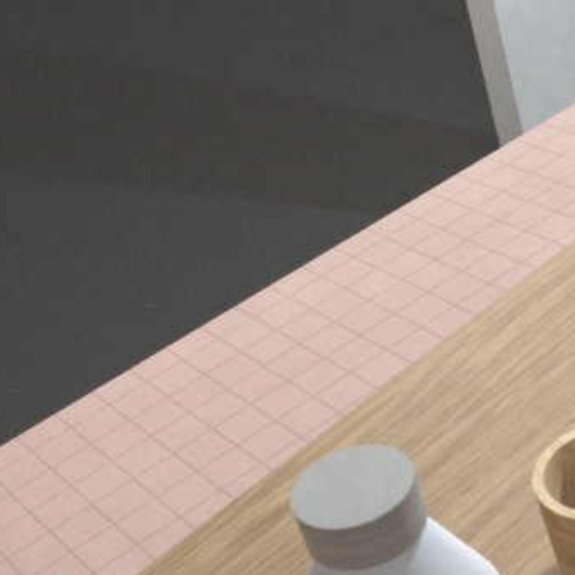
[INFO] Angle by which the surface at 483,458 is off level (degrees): 0°
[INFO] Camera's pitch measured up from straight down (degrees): 61°
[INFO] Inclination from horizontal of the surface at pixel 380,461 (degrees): 0°
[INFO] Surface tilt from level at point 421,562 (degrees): 63°
